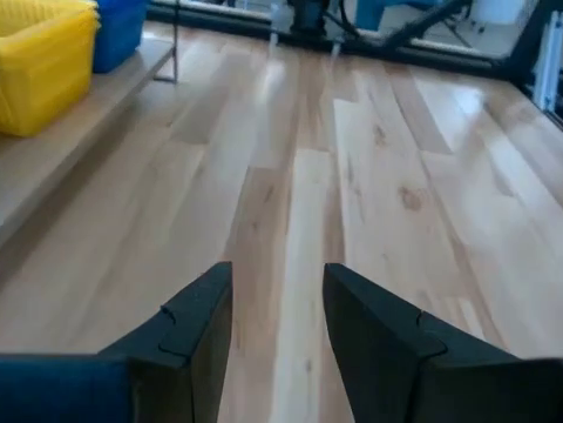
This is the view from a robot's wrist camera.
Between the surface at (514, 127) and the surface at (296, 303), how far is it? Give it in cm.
45.5 centimeters
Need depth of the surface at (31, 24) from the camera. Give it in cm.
29.3 centimeters
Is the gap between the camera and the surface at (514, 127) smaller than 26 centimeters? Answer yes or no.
no
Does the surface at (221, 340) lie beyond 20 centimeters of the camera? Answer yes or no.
no
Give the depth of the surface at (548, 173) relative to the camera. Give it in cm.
44.6 centimeters
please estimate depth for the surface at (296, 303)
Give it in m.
0.243 meters
